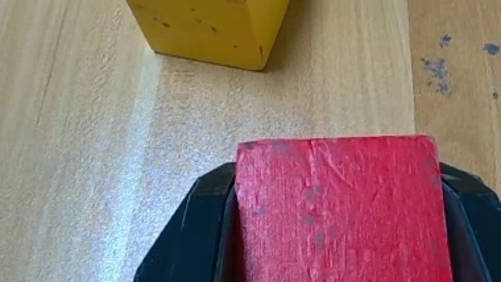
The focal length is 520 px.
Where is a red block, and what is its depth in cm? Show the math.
Location: (344, 269)
Edge pixels: (240, 243), (447, 243)
Size in the image = 447 - 240 = 207 px
Real size ≈ 3.9 cm
Distance = focal length × real size / size in the image = 520 × 3.9 / 207 = 9.8 cm
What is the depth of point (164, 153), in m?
0.157
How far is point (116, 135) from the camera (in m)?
0.162
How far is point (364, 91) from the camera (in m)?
0.160
